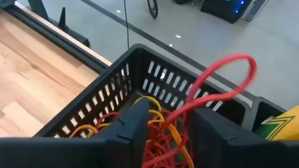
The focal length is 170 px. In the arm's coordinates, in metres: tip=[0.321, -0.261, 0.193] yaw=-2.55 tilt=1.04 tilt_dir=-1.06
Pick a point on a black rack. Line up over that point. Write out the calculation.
Black rack: pixel (100, 102)
Spot straight below the gripper: (142, 166)
Gap right in the picture ≈ -0.050 m
Gap up in the picture ≈ 0.015 m
Picture right, in the arm's axes = (cos(yaw), sin(yaw)) = (cos(-2.55), sin(-2.55)) = (-0.830, -0.558)
Picture up, in the arm's axes = (-sin(yaw), cos(yaw)) = (0.558, -0.830)
Move = gap right × picture right + gap up × picture up = -0.050 × (-0.830, -0.558) + 0.015 × (0.558, -0.830) = (0.050, 0.015) m
Goal = tip + move = (0.321, -0.261) + (0.050, 0.015) = (0.371, -0.246) m
Length of the move = √(0.050² + 0.015²) = 0.052 m
Lined up to begin with (within 0.02 m)? 0.052 ≥ 0.02, so no
